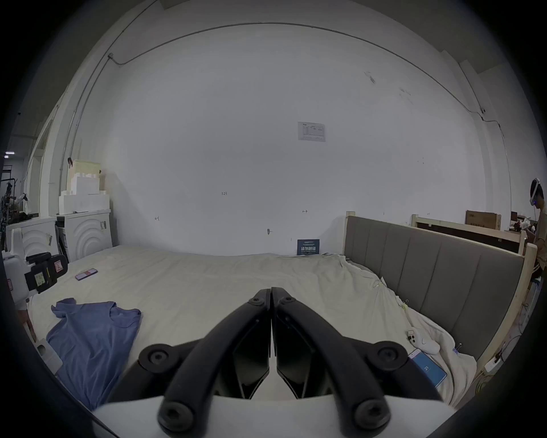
> Tell me the distance from the camera to the spot at pixel (226, 323).
(A) 331 millimeters
(B) 64 millimeters
(C) 192 millimeters
(D) 111 millimeters
(B) 64 millimeters
> please estimate depth for the spot at pixel (393, 110)
(A) 1133 millimeters
(B) 576 millimeters
(A) 1133 millimeters
> What is the distance between the camera and the spot at pixel (304, 220)?
(A) 1227 millimeters
(B) 2435 millimeters
(A) 1227 millimeters
> Camera-to-spot at pixel (173, 173) range?
(A) 2000 millimeters
(B) 1152 millimeters
(B) 1152 millimeters
> Estimate how far the spot at pixel (226, 323) lies from the spot at pixel (304, 220) in the physical scene.
(A) 1193 millimeters
(B) 674 millimeters
(A) 1193 millimeters
> What's the distance to the spot at pixel (157, 186) from the camera position?
(A) 1158 millimeters
(B) 2439 millimeters
(A) 1158 millimeters
> What's the spatial distance between the spot at pixel (234, 194) and the spot at pixel (157, 186)?
(A) 329 millimeters
(B) 721 millimeters
(B) 721 millimeters
> Depth estimate for the spot at pixel (234, 194), please.
(A) 2448 millimeters
(B) 1190 millimeters
(C) 5034 millimeters
(B) 1190 millimeters
